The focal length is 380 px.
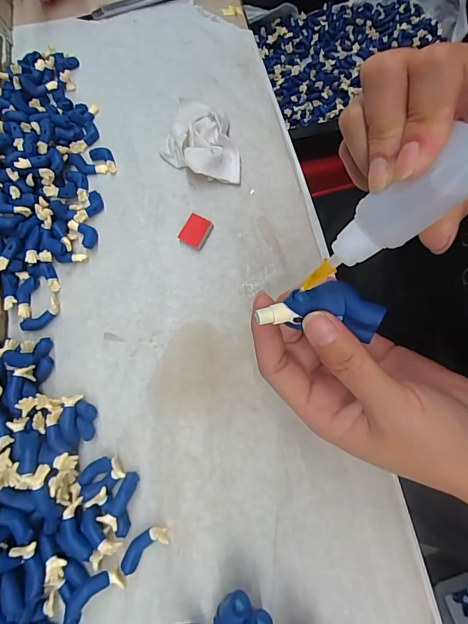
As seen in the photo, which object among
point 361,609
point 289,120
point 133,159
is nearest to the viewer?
point 361,609

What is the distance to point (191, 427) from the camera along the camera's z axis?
0.25 metres

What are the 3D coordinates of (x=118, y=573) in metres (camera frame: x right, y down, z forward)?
(-0.063, 0.138, 0.234)

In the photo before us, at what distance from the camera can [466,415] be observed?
0.17m

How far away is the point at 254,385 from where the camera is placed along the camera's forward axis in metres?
0.25

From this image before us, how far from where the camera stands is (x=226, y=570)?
9.26 inches

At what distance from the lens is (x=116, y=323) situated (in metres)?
0.27

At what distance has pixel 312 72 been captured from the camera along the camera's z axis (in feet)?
1.82

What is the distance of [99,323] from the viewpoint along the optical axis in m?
0.27

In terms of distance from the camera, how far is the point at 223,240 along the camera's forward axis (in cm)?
27.1

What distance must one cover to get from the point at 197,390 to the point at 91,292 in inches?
4.02

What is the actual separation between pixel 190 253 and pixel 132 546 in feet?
0.58

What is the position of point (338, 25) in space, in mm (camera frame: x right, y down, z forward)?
(172, -471, 560)

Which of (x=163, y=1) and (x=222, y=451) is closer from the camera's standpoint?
(x=222, y=451)

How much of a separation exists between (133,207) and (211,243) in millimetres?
68

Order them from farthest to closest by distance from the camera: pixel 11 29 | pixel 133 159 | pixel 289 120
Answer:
pixel 289 120 > pixel 11 29 > pixel 133 159

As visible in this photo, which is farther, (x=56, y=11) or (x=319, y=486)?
(x=56, y=11)

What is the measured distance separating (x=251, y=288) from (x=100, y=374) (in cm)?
11.5

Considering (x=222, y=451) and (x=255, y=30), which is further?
(x=255, y=30)

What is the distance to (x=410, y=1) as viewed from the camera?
0.56 meters

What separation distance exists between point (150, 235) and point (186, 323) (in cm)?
7.1

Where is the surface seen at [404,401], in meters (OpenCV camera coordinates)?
(0.071, 0.035, 0.168)

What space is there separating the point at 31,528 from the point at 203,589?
98 millimetres
